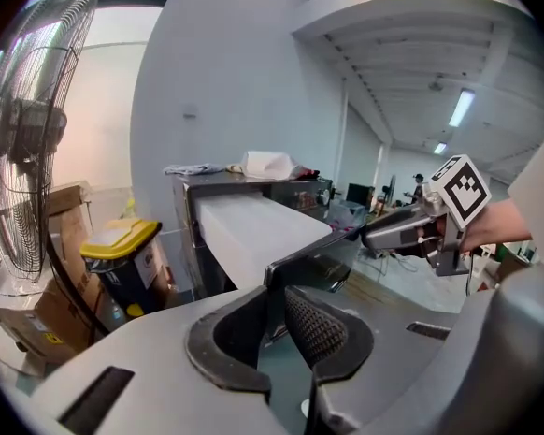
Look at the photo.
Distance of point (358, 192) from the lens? 2.310 m
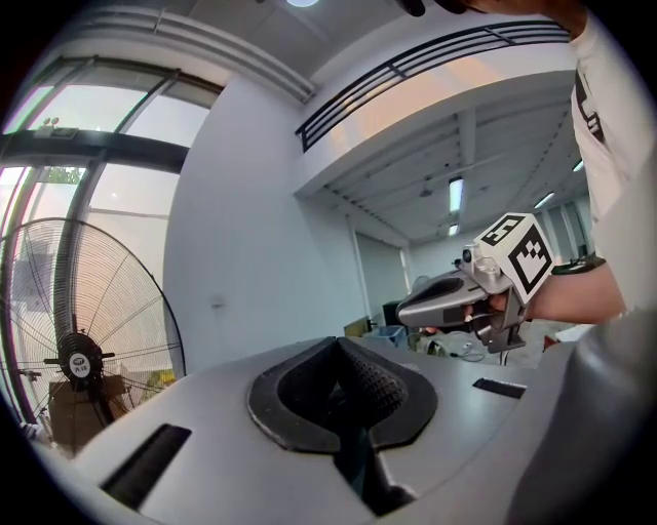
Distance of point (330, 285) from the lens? 1.863 m
